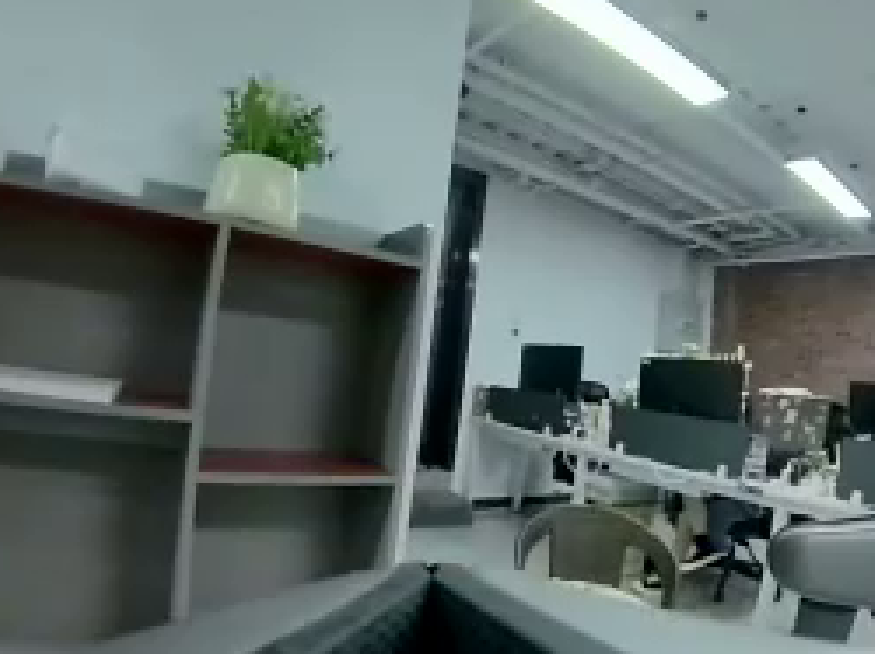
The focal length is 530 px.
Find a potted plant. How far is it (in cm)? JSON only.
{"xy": [271, 134], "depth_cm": 57.1}
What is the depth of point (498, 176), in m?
4.156
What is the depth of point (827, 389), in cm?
425.9
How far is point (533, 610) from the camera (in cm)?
8.6
